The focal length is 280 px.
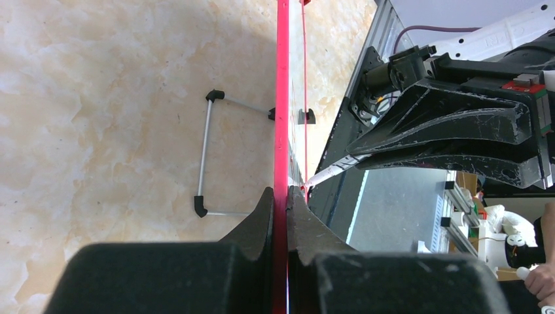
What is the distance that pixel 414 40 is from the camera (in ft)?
2.686

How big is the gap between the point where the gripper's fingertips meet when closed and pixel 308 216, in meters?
0.049

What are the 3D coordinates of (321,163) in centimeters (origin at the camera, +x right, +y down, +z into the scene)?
(6.8, 1.1, 49.2)

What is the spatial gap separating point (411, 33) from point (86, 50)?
81.6 cm

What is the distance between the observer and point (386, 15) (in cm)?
74.2

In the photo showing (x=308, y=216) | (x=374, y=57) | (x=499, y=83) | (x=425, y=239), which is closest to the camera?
(x=308, y=216)

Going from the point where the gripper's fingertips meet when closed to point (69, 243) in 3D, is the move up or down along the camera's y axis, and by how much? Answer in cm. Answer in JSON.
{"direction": "down", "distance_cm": 5.6}

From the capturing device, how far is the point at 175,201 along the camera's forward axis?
312 millimetres

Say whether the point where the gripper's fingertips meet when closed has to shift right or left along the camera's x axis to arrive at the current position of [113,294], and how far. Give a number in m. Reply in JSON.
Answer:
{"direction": "left", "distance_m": 0.018}

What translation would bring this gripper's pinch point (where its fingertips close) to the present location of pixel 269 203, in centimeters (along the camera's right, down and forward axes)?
(-0.5, 0.0, -3.4)

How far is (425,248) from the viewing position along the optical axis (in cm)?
72.1

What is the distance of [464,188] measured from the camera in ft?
3.036

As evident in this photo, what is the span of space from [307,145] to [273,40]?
6.98 inches

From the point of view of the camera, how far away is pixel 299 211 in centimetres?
10.6

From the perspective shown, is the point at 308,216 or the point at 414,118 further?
the point at 414,118

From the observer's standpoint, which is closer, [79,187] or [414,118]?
[414,118]

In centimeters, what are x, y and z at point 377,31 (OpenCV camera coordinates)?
(23.5, -31.0, 69.5)

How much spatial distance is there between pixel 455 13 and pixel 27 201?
0.915 metres

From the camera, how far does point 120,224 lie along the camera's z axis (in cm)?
27.3

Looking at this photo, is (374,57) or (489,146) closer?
(489,146)

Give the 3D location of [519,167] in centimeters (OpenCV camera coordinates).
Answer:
(14.2, 0.6, 16.7)

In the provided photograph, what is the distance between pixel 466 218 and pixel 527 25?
27.88 inches

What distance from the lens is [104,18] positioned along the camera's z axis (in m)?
0.285

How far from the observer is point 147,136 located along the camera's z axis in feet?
0.984

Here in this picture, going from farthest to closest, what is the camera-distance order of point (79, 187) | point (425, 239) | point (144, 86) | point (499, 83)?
point (425, 239), point (144, 86), point (79, 187), point (499, 83)

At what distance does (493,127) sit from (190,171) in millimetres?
285

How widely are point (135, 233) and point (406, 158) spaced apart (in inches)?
10.31
